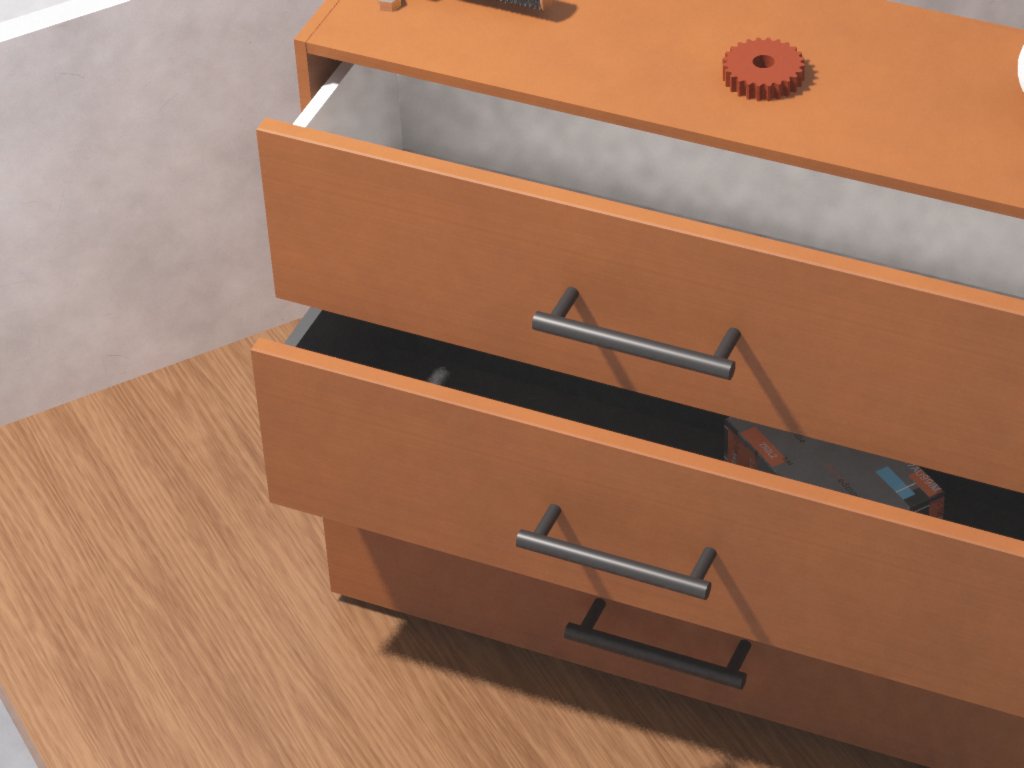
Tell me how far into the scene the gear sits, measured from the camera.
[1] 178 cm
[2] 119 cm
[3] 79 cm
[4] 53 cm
1
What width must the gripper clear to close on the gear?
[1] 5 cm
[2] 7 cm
1
